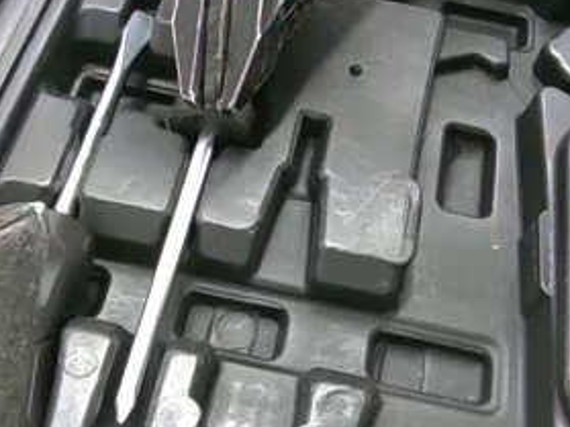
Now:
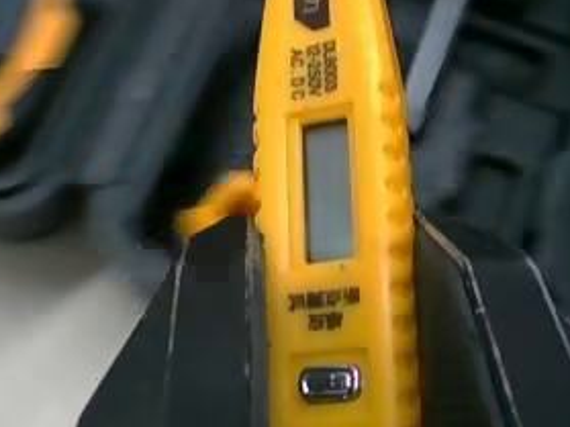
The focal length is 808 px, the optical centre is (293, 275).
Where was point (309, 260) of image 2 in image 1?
out of view
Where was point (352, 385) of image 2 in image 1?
out of view
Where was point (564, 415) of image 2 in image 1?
on the gripper
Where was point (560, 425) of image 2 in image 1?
on the gripper
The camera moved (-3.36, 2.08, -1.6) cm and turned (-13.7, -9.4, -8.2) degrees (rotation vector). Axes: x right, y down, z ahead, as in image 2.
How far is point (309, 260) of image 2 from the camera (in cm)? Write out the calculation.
Same point in image 1: out of view, so can't triangulate
Depth by eye ~ 8.6 cm
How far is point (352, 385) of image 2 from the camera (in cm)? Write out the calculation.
Same point in image 1: out of view, so can't triangulate
Depth by eye ~ 8.1 cm
